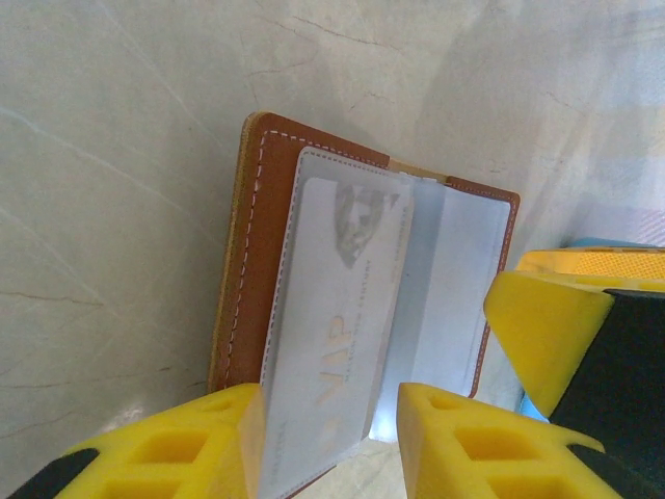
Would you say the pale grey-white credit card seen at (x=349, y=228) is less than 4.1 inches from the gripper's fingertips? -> Yes.
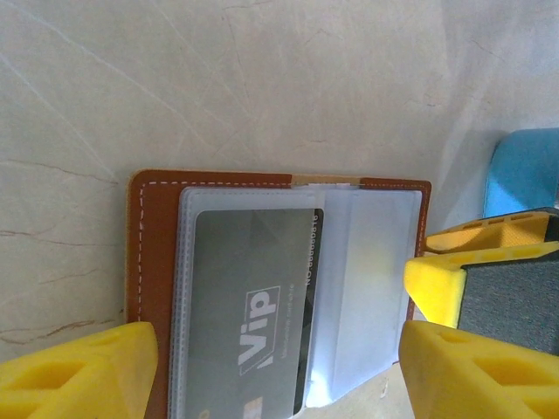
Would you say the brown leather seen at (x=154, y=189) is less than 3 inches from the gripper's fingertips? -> Yes.
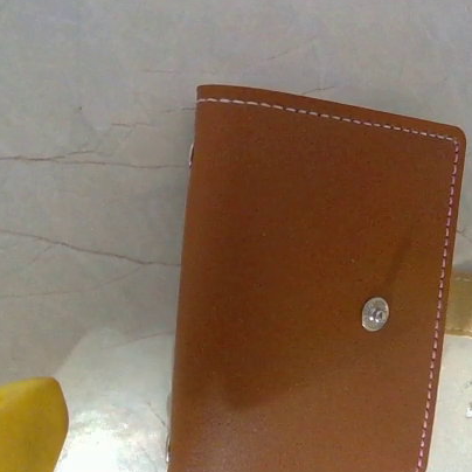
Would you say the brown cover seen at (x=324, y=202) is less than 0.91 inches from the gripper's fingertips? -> No.
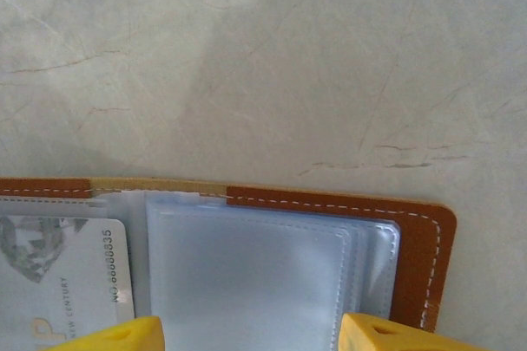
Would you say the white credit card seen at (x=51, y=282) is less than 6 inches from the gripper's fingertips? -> Yes.
